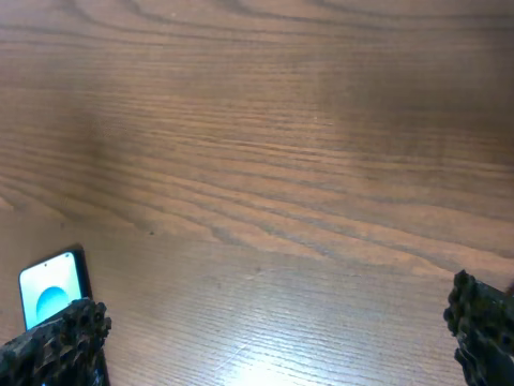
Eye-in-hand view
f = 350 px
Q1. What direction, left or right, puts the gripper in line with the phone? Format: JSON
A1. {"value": "left"}

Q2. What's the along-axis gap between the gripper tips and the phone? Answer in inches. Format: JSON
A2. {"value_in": 7.7}

